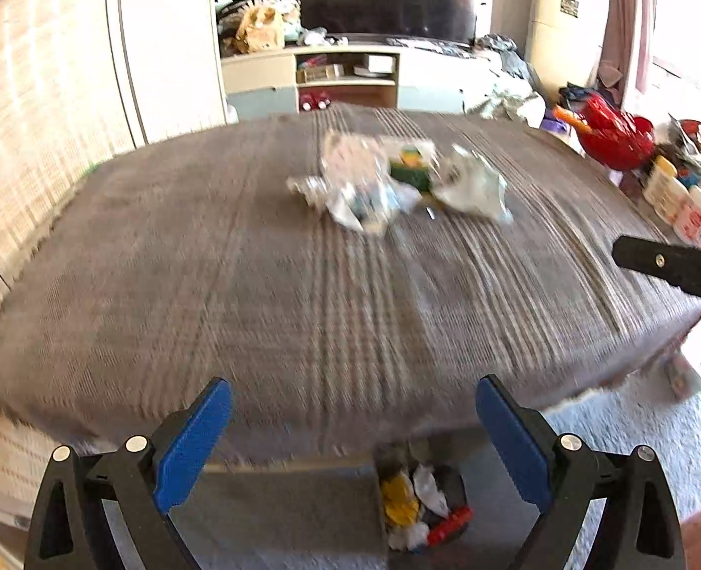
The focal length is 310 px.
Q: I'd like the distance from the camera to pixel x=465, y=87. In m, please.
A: 1.294
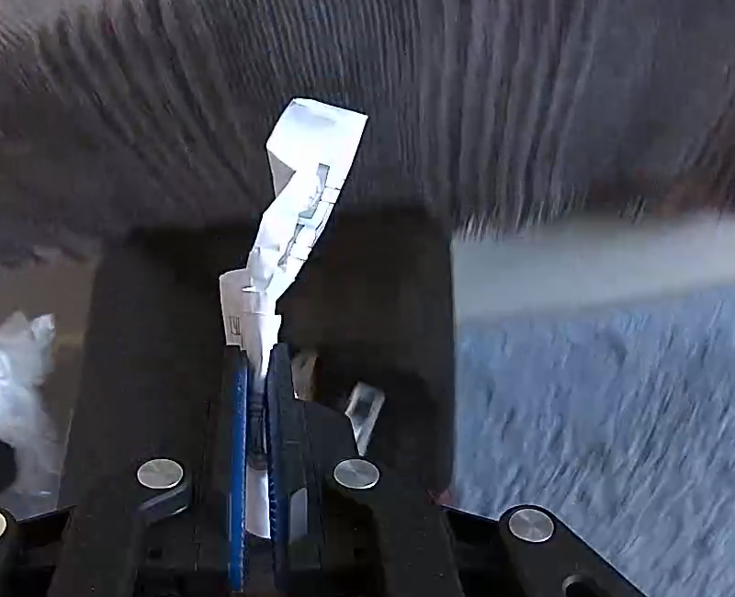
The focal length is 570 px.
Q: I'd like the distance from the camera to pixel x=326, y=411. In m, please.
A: 0.102
